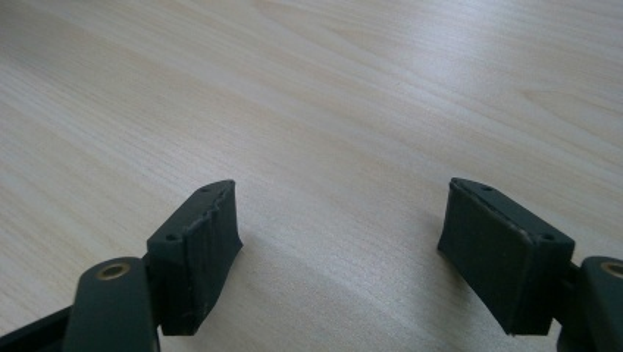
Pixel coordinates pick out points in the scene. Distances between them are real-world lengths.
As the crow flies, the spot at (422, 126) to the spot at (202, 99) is 10 cm.
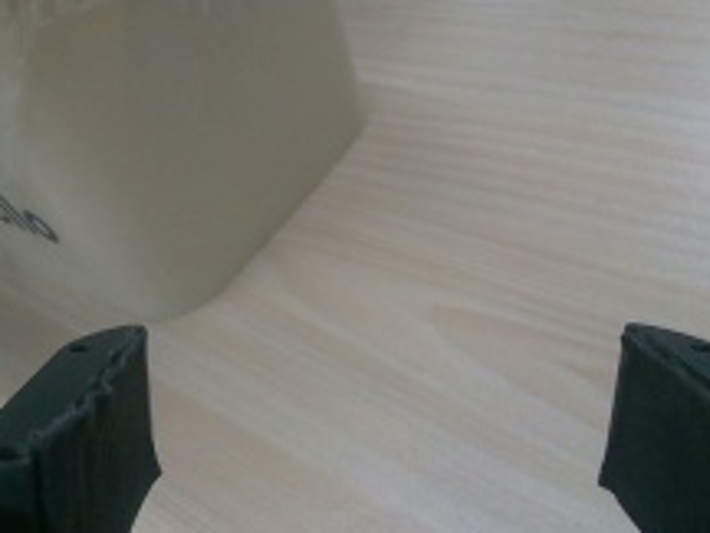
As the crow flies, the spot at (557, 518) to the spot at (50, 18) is 18 cm.
